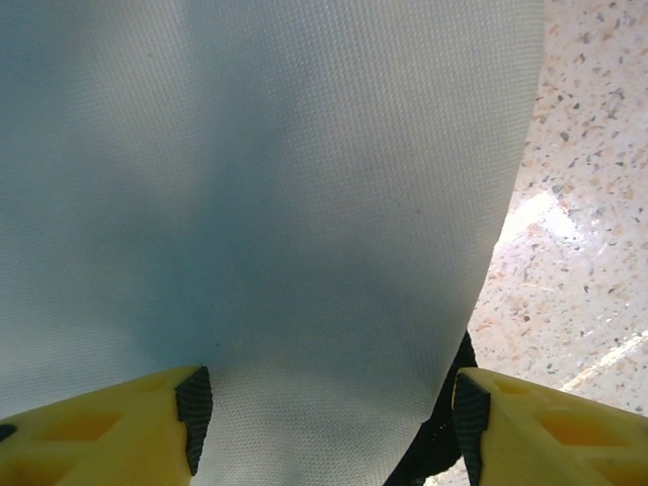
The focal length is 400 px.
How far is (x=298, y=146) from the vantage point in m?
0.09

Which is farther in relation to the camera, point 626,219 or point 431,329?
point 626,219

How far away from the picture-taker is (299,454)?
102 millimetres

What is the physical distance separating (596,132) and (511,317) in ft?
0.21

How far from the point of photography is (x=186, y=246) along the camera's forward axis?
99 mm

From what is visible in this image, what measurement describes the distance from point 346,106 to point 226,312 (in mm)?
58

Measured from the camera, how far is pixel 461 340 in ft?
0.35

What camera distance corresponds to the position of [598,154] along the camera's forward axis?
4.71 inches

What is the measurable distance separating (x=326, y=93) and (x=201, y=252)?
0.05 metres

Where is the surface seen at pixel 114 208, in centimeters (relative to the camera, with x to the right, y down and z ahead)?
(-5.2, -0.9, 9.7)

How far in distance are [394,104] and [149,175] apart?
0.197 ft

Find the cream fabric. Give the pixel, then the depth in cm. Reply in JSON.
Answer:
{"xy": [253, 203], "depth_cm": 9.4}

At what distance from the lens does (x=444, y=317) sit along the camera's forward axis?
0.331 ft

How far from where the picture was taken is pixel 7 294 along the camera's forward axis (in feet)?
0.33

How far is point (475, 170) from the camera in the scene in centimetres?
9.2

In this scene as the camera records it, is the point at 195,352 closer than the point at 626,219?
Yes

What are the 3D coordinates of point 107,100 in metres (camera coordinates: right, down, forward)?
(-0.050, -0.033, 0.090)
